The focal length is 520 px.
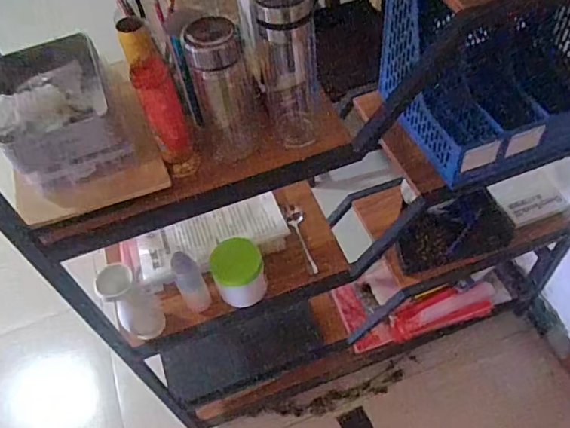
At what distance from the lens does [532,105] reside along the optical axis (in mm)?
829

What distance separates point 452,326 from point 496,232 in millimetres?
377

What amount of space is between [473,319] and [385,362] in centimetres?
29.1

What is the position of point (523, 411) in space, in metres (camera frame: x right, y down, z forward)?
(0.684, 0.565, 1.492)

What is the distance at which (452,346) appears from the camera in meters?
1.499

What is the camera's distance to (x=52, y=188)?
630 millimetres

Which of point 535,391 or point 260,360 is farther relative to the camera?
point 535,391

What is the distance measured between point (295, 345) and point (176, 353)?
1.062 feet

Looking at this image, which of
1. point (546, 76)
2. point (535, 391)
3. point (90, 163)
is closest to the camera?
point (90, 163)

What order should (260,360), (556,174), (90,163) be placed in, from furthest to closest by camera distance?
(260,360)
(556,174)
(90,163)

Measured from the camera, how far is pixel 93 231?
67.9 centimetres

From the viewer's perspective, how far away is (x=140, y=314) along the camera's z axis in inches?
36.14

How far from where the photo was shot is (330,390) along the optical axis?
4.667 feet

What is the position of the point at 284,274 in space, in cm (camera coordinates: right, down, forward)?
(-0.1, 11.7, 100.7)

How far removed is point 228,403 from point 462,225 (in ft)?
2.403

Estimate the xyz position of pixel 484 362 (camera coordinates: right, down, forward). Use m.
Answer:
(0.579, 0.432, 1.513)

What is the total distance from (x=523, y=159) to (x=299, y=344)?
768mm

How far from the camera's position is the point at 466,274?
1.427 meters

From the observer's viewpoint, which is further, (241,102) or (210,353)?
(210,353)

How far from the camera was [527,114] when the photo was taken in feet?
2.733

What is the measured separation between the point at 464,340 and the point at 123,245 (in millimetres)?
1014

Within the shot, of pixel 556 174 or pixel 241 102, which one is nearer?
pixel 241 102

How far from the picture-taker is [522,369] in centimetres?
150.5
